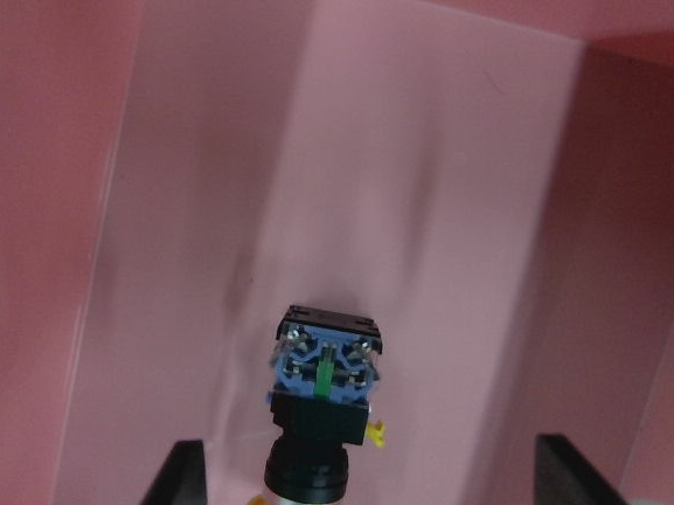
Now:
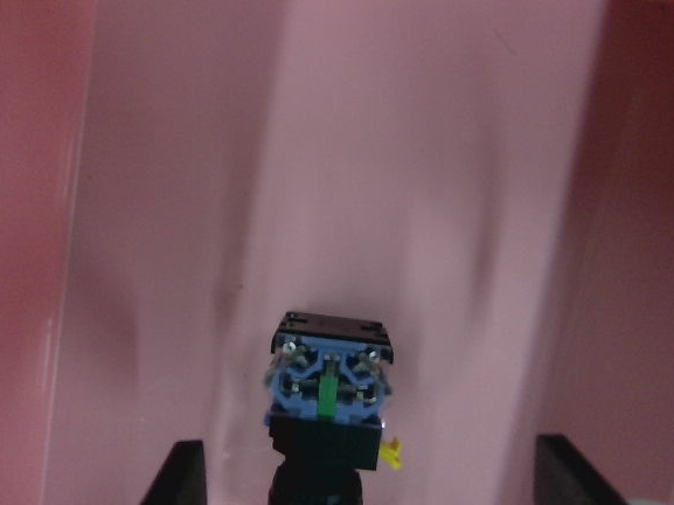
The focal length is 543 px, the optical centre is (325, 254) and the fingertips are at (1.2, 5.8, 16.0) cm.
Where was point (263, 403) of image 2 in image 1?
[266, 383]
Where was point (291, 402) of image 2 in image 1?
[292, 382]
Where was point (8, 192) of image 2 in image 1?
[53, 188]
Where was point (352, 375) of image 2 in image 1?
[346, 362]
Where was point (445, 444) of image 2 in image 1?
[423, 428]
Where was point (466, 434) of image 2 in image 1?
[442, 420]
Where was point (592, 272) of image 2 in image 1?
[561, 286]
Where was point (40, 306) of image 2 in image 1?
[71, 294]
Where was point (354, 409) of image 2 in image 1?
[346, 391]
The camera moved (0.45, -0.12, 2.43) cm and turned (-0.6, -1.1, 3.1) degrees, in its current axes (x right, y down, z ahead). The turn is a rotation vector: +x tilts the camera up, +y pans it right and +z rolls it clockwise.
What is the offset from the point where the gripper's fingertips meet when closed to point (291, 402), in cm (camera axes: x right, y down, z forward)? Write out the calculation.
In image 1: (292, 382)
Lens distortion: small
Corrected for the turn = (292, 382) rotated by (0.6, 1.1, -3.1) degrees = (309, 377)
Disparity in y = 377 - 402 = -25 px
Pixels from centre = 377 - 254 = 123 px
Depth = (focal length · move down - pixels from centre · move ahead) / disparity = (543 · (-0.12) - 123 · 2.43) / (-25) = (-65.16 - 298.89) / (-25) = -364.05 / (-25) = 14.6 cm
Right of the camera = (x - centre x) · depth / focal length = (291 - 325) · 14.6 / 543 = -0.9 cm
Down from the camera = (y - centre y) · depth / focal length = (402 - 254) · 14.6 / 543 = 4.0 cm
Offset = (right, down, depth) - fingertips = (-0.9, 4.0, 14.6) - (1.2, 5.8, 16.0) = (-2.1, -1.8, -1.4) cm
Between the fingers? no
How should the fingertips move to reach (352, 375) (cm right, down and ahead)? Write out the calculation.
In image 1: (346, 362)
Lens distortion: small
Corrected for the turn = (346, 362) rotated by (0.6, 1.1, -3.1) degrees = (362, 355)
Disparity in y = 355 - 375 = -20 px
Pixels from centre = 355 - 254 = 101 px
Depth = (focal length · move down - pixels from centre · move ahead) / disparity = (543 · (-0.12) - 101 · 2.43) / (-20) = (-65.16 - 245.43) / (-20) = -310.59 / (-20) = 15.5 cm
Right of the camera = (x - centre x) · depth / focal length = (352 - 325) · 15.5 / 543 = 0.8 cm
Down from the camera = (y - centre y) · depth / focal length = (375 - 254) · 15.5 / 543 = 3.5 cm
Offset = (right, down, depth) - fingertips = (0.8, 3.5, 15.5) - (1.2, 5.8, 16.0) = (-0.4, -2.3, -0.5) cm
Between the fingers? no
